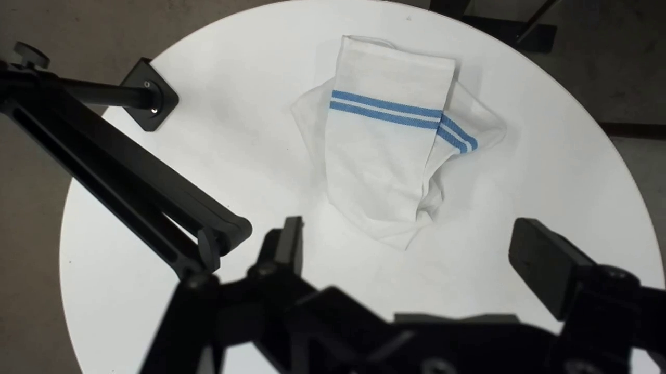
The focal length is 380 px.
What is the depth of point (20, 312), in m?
1.647
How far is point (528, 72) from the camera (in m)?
0.462
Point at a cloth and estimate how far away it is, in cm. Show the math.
Position in the image: (385, 151)
Edge pixels: (329, 201), (447, 58)
Apparent size = sqrt((447 - 329)^2 + (201 - 58)^2) = 185 px
Physical size ≈ 24.2 cm
Depth = focal length * physical size / apparent size = 380 * 24.2 / 185 = 49.7 cm
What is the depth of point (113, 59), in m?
1.467
